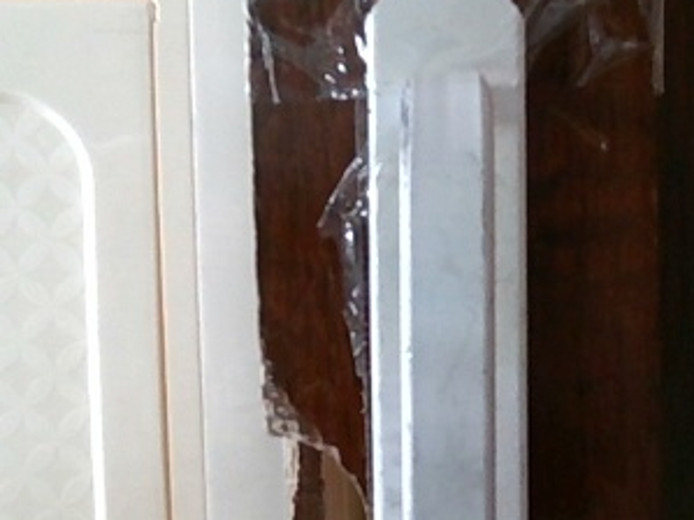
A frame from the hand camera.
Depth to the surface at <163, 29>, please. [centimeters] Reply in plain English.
Its depth is about 30.4 cm.
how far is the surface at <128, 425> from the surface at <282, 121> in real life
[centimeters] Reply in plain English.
About 16.6 cm.
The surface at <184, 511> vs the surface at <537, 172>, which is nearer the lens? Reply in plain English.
Pretty sure it's the surface at <537, 172>.
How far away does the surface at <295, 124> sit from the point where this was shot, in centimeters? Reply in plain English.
Its depth is about 17.5 cm.
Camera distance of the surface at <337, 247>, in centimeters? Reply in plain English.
The camera is 17.4 cm from the surface at <337, 247>.
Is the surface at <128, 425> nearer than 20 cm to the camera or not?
no
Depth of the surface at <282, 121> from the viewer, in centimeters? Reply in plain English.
Its depth is about 17.5 cm.
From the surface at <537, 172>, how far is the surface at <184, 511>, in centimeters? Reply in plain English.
Around 19.3 cm.
